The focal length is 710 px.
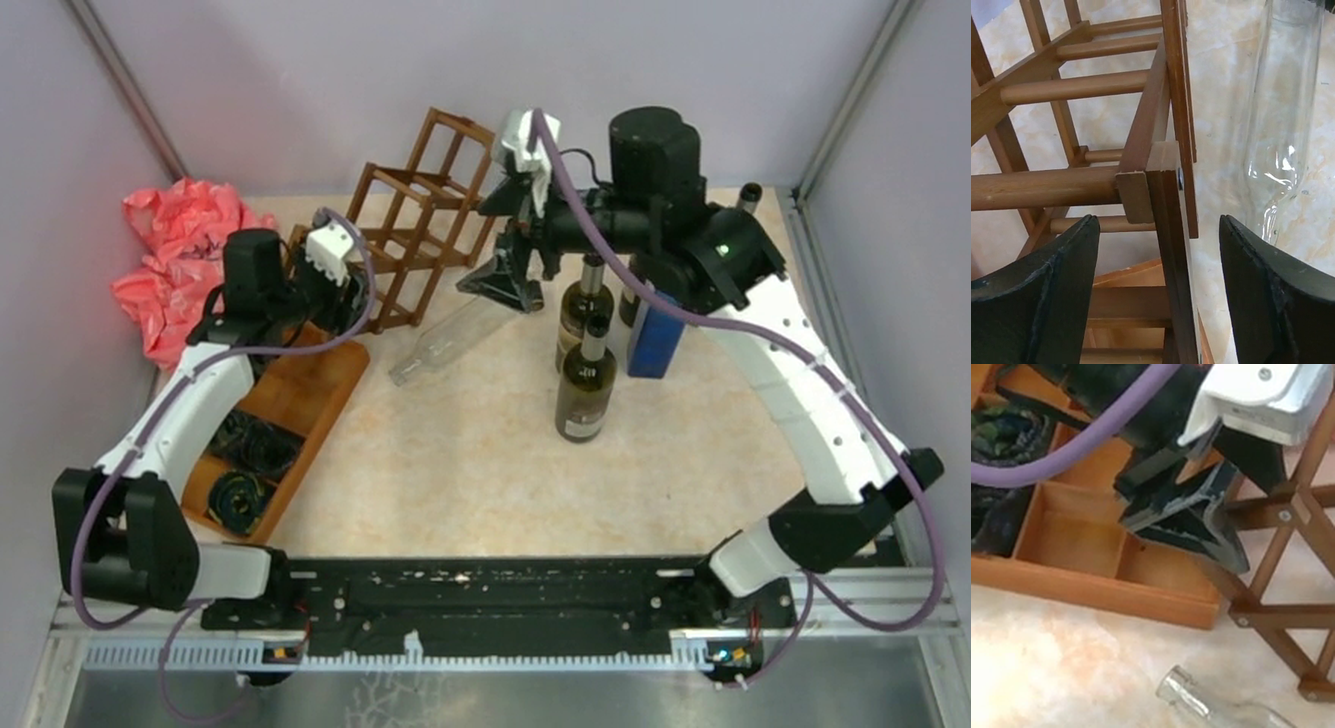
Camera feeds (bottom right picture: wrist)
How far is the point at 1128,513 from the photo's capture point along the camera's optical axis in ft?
1.31

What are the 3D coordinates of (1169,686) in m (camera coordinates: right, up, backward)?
(0.013, -0.112, -0.556)

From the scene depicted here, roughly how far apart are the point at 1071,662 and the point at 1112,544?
118mm

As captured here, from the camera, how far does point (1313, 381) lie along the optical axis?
0.30 meters

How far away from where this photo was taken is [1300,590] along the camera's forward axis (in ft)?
2.11

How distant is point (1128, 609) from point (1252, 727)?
0.476 ft

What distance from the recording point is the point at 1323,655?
57.7 centimetres

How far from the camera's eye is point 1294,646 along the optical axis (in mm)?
538

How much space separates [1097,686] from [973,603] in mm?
132

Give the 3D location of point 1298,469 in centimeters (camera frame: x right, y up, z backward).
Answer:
(8.4, 4.4, -41.0)

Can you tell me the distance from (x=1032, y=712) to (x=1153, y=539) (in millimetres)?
229

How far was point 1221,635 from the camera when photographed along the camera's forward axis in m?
0.61

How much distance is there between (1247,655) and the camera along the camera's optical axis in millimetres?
606

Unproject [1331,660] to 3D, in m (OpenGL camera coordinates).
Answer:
(0.149, -0.096, -0.579)

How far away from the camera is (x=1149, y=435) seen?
35.9 cm

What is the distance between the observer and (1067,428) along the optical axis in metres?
0.68
